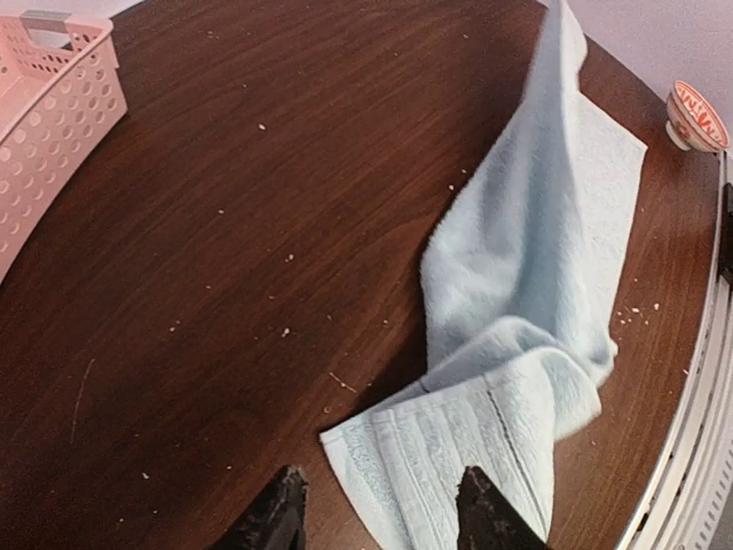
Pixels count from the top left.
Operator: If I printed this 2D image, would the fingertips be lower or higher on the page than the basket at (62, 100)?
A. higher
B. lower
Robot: B.
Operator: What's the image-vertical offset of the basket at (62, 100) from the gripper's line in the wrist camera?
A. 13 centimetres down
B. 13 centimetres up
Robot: B.
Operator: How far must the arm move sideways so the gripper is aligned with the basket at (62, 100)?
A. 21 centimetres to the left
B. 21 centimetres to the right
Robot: A.
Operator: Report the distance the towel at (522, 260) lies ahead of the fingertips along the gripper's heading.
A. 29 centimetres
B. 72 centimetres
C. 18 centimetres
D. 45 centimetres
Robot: C.
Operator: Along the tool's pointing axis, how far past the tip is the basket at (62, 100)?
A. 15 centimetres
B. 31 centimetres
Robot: A.
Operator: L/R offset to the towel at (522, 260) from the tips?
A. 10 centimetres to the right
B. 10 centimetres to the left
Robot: A.
